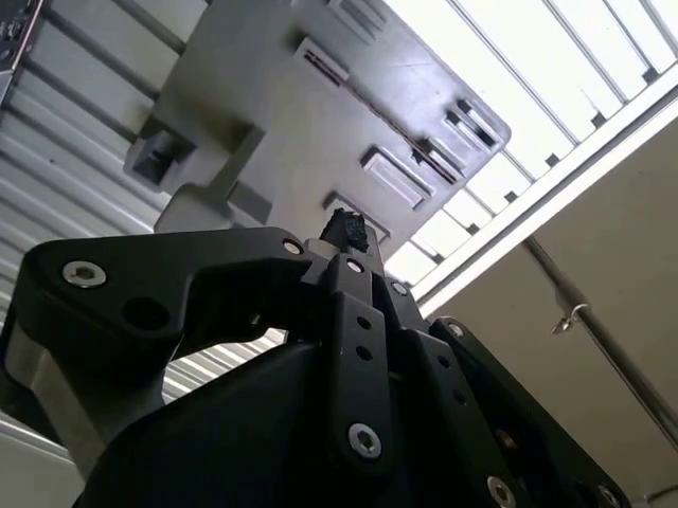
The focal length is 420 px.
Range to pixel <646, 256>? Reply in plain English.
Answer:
The camera is 1310 millimetres from pixel <646, 256>.
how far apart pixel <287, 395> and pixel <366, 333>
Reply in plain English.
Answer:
Around 23 millimetres.
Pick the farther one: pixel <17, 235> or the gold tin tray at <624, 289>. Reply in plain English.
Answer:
The camera can't see the gold tin tray from here.
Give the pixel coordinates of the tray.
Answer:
<277, 128>
